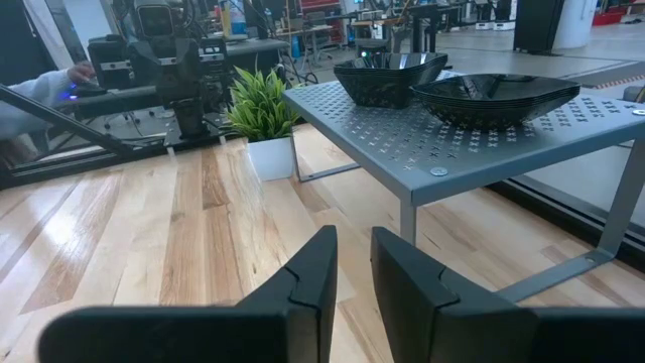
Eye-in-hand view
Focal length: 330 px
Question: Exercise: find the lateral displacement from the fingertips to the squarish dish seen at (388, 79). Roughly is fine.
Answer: 51 mm to the right

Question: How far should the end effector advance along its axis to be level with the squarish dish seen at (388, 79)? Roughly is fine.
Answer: About 223 mm

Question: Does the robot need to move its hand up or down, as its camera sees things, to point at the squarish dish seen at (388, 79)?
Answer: Up

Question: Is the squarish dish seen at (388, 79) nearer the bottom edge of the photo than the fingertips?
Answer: No

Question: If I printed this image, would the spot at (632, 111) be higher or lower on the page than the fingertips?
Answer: Higher

